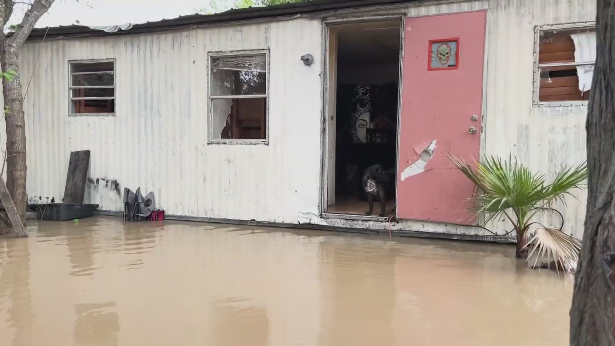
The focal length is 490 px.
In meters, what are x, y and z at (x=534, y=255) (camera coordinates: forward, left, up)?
(5.09, -2.35, -0.85)

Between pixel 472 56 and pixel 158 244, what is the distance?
14.3 feet

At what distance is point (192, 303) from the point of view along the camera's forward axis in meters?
3.68

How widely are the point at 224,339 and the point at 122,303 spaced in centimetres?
109

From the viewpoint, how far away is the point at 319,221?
6793 millimetres

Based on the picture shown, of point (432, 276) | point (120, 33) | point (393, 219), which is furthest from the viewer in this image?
point (120, 33)

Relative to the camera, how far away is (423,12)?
6.10 meters

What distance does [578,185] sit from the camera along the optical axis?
5391 millimetres

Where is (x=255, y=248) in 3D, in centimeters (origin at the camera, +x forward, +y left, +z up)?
(564, 60, -87)

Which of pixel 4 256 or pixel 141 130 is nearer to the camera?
pixel 4 256

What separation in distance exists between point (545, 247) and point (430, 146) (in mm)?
1910

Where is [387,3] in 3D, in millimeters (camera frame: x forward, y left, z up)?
(6230, -1011, 2153)

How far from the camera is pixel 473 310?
355cm

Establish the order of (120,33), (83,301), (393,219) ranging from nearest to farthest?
(83,301) → (393,219) → (120,33)

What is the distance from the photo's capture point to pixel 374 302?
12.2 feet

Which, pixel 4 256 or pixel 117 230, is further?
pixel 117 230

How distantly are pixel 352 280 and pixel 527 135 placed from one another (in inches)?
115

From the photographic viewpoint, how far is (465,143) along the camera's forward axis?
5.91 m

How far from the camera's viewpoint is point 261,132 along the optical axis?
23.9 ft

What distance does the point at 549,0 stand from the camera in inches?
220

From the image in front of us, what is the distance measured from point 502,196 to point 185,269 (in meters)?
3.20

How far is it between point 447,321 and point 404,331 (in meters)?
0.37

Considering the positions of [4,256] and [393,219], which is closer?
[4,256]
